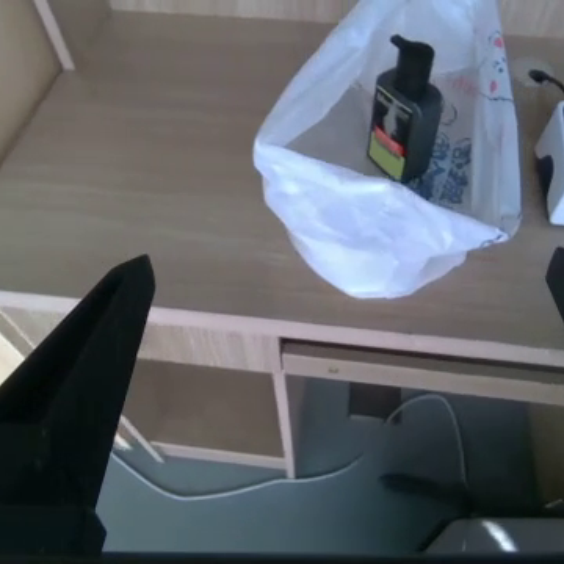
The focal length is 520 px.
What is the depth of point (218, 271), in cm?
47.0
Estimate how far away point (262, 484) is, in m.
1.05
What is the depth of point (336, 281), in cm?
40.6
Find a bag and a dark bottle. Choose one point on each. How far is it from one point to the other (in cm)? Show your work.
Bag: at (383, 234), depth ≈ 38.8 cm
Dark bottle: at (406, 96), depth ≈ 45.9 cm
Gap across the image ≈ 13.5 cm
Depth gap = 45.9 - 38.8 = 7.1 cm
Straight-line distance = sqrt(gap across the image^2 + depth gap^2) = sqrt(13.5^2 + 7.1^2) = 15.3 cm
